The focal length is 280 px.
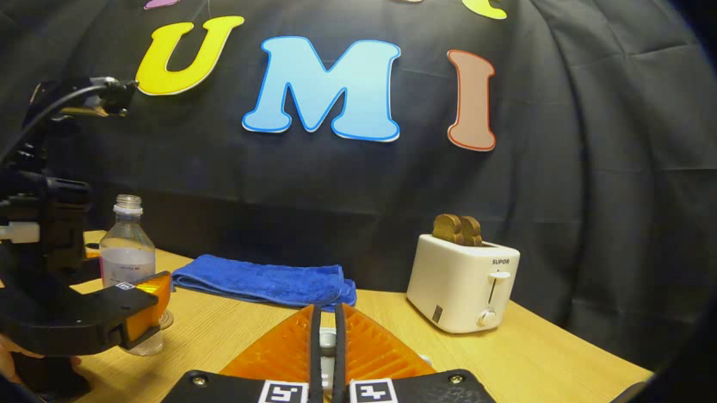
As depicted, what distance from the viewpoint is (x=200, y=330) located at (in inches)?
11.80

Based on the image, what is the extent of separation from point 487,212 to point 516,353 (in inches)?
15.95

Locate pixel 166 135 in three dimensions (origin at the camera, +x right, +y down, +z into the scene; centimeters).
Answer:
(-46.2, -17.9, 53.1)

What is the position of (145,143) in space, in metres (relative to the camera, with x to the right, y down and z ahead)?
(-0.528, -0.161, 0.523)

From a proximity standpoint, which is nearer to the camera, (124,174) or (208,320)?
(208,320)

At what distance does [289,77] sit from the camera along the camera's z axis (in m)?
0.564

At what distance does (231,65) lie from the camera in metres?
0.547

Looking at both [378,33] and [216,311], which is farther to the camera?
[378,33]

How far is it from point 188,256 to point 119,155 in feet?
1.180

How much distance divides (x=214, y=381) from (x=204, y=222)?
1.958ft

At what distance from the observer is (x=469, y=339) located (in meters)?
0.374

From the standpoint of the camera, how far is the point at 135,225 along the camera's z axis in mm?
200

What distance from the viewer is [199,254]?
1.899ft

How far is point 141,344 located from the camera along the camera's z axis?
7.16 inches

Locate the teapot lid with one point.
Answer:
(328, 341)

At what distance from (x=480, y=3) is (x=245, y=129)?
904mm

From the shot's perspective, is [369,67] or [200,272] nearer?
[200,272]

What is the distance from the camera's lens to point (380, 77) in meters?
0.589
